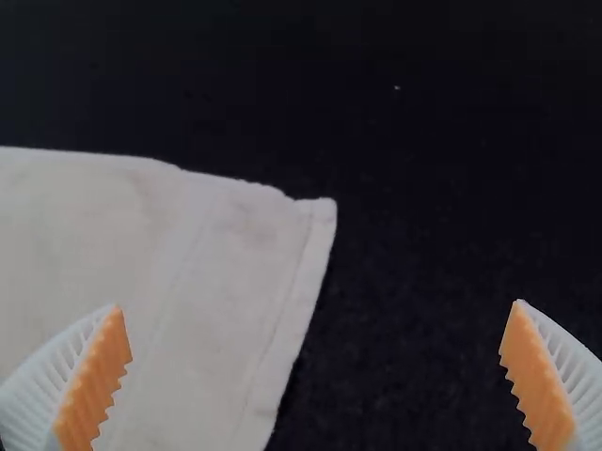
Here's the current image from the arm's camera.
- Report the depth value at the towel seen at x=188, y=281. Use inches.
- It's 10.0 inches away.
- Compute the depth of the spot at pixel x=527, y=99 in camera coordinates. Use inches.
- 13.2 inches, roughly.
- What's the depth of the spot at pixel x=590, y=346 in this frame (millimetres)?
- Looks like 218 millimetres.
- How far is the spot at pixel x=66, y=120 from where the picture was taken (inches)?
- It's 13.8 inches away.
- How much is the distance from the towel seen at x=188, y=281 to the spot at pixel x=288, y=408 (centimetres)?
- I get 8.3 centimetres.
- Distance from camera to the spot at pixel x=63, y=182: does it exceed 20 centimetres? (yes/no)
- yes
